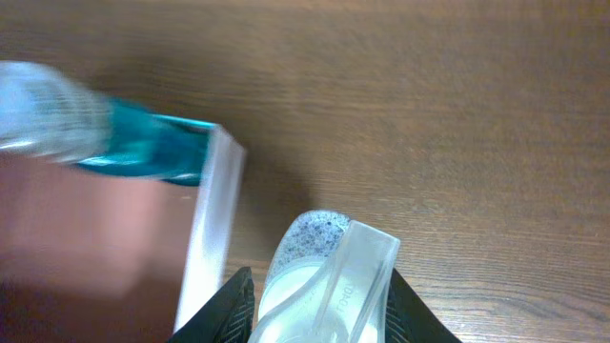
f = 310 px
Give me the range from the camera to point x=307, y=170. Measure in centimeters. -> 28.1 cm
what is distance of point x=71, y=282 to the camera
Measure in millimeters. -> 270 mm
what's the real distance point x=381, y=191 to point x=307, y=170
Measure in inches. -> 2.7 in
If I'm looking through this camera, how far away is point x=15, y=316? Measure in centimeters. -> 26.7 cm
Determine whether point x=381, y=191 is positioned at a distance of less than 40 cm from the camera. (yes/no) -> yes
